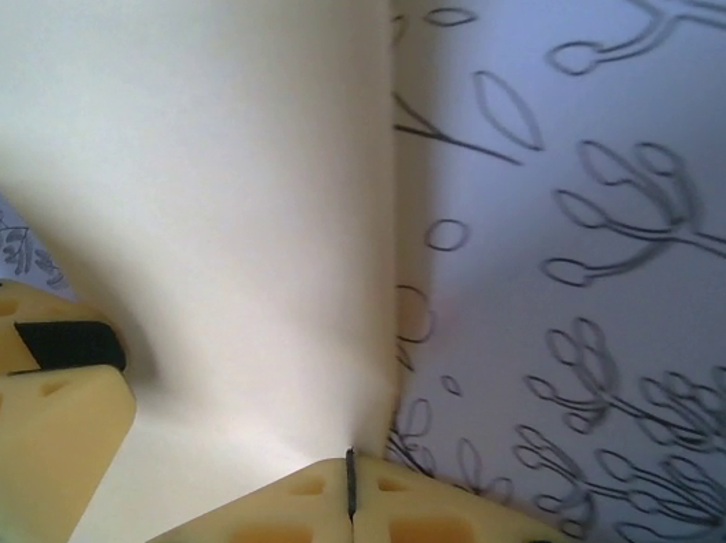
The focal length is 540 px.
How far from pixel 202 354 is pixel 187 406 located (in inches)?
0.81

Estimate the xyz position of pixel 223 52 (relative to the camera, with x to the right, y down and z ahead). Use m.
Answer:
(-0.020, -0.032, 0.077)

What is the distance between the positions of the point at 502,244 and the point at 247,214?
0.139ft

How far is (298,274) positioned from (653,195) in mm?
51

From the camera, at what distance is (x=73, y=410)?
105 millimetres

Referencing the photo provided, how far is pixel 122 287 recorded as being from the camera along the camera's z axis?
12.0 centimetres

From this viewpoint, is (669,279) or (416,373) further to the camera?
(416,373)

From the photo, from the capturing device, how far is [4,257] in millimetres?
178

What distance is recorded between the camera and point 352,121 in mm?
72

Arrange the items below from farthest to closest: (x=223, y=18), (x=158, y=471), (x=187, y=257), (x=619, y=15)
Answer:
(x=158, y=471) > (x=187, y=257) > (x=223, y=18) > (x=619, y=15)

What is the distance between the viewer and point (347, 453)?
9.0 cm

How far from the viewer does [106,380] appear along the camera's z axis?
11.4cm

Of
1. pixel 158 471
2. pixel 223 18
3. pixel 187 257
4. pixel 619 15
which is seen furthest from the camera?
pixel 158 471

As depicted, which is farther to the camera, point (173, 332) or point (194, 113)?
point (173, 332)

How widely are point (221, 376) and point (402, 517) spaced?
5.6 cm

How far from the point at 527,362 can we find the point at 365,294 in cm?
2.5

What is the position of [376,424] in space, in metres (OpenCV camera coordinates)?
(0.002, 0.025, 0.086)

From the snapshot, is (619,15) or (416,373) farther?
(416,373)

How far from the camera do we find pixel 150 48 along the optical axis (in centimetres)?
8.6

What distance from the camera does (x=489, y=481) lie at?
77 mm

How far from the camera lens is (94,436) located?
4.37 inches

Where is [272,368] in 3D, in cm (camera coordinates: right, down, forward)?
(-1.7, 1.8, 9.9)
